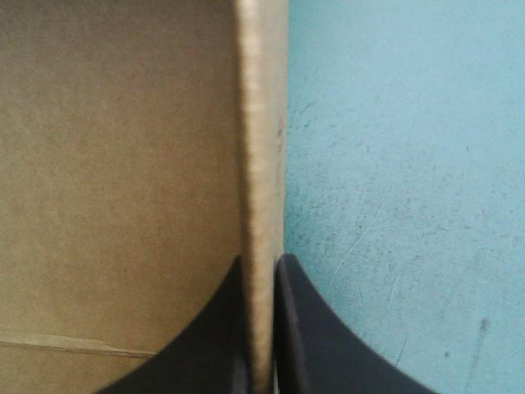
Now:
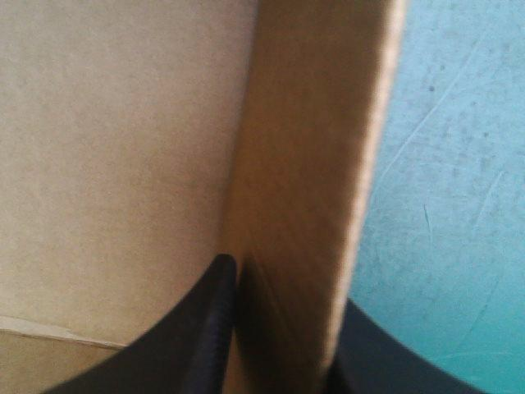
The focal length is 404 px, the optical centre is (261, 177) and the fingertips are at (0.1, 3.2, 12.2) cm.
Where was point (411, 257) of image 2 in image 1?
[354, 319]
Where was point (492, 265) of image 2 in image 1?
[401, 329]
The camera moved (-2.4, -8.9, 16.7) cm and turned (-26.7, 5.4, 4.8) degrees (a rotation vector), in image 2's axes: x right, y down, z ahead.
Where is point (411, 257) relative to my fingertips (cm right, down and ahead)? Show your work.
In image 1: (354, 319)
Lens distortion: small
With the camera's turn undone = (354, 319) rotated by (26.7, -5.4, -4.8) degrees = (314, 118)
Shift in y = 118 - 257 = -139 px
Pixels from centre = 118 - 177 = -59 px
Depth = (focal length * move down - pixels from centre * move ahead) / shift = (404 * (-8.9) - (-59) * 16.7) / (-139) = (-3595.6 - (-985.3)) / (-139) = -2610.3 / (-139) = 18.8 cm
Right of the camera = (x - centre x) * depth / focal length = (411 - 261) * 18.8 / 404 = 7.0 cm
Down from the camera = (y - centre y) * depth / focal length = (257 - 177) * 18.8 / 404 = 3.7 cm
Offset = (right, down, depth) - fingertips = (7.0, 3.7, 18.8) - (0.1, 3.2, 12.2) = (6.9, 0.5, 6.6) cm
Would closing now pinch that exact spot? no
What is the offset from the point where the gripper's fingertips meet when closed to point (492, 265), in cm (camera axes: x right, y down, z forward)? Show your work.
In image 1: (401, 329)
Lens distortion: small
With the camera's turn undone = (401, 329) rotated by (26.7, -5.4, -4.8) degrees = (357, 123)
Shift in y = 123 - 265 = -142 px
Pixels from centre = 123 - 177 = -54 px
Depth = (focal length * move down - pixels from centre * move ahead) / shift = (404 * (-8.9) - (-54) * 16.7) / (-142) = (-3595.6 - (-901.8)) / (-142) = -2693.8 / (-142) = 19.0 cm
Right of the camera: about 10.7 cm
Down from the camera: about 4.1 cm
Offset = (right, down, depth) - fingertips = (10.7, 4.1, 19.0) - (0.1, 3.2, 12.2) = (10.6, 0.9, 6.8) cm
Would closing now pinch that exact spot? no
